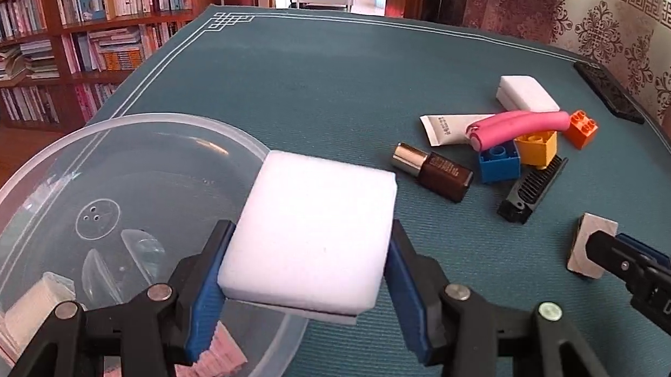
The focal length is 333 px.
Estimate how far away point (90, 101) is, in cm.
141.5
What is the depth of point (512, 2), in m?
0.584
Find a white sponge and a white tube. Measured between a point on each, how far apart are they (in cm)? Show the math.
White sponge: pixel (314, 233), depth ≈ 9.9 cm
White tube: pixel (447, 128), depth ≈ 26.3 cm
Gap in the image plane ≈ 12.2 cm
Depth gap = 26.3 - 9.9 = 16.4 cm
Straight-line distance = sqrt(gap in the image plane^2 + depth gap^2) = sqrt(12.2^2 + 16.4^2) = 20.4 cm
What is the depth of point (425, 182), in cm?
22.8
